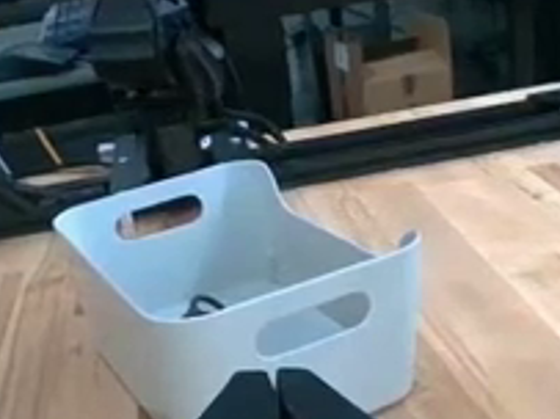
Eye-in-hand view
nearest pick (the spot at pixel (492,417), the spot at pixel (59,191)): spot at pixel (492,417)
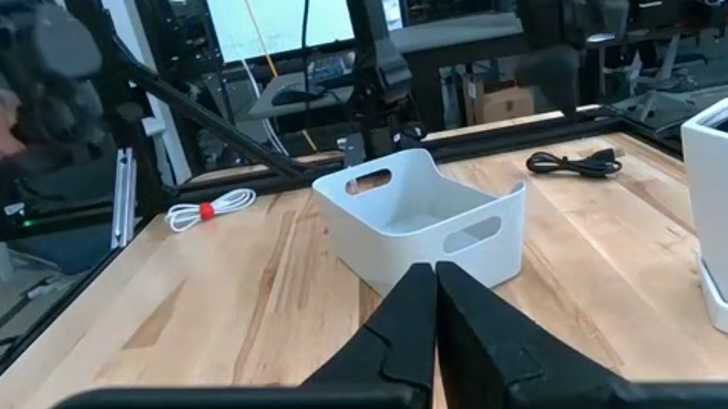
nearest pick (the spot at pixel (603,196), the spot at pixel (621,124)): spot at pixel (603,196)
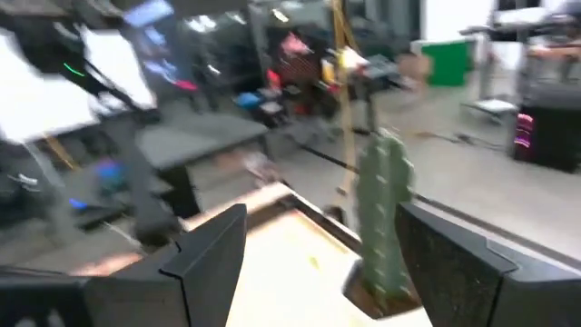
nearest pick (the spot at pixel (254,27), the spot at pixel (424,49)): spot at pixel (254,27)
